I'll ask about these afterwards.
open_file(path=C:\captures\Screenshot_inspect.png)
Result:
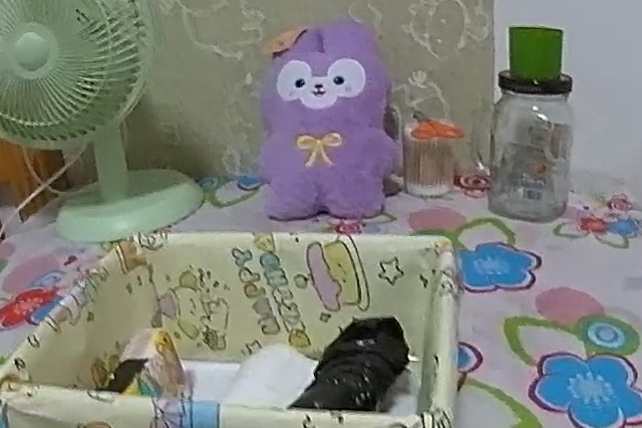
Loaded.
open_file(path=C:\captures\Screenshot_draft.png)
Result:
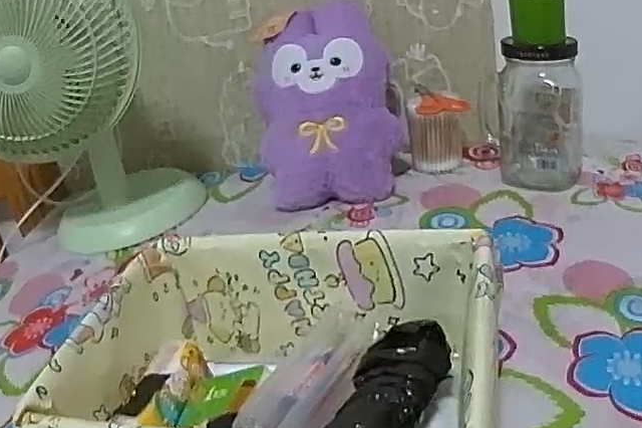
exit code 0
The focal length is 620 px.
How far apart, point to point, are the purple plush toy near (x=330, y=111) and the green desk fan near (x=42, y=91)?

Roughly 10.6 in

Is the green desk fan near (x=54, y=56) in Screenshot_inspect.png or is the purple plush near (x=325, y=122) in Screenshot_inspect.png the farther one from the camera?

The purple plush

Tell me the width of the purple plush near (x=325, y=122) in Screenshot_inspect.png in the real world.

Roughly 5.1 in

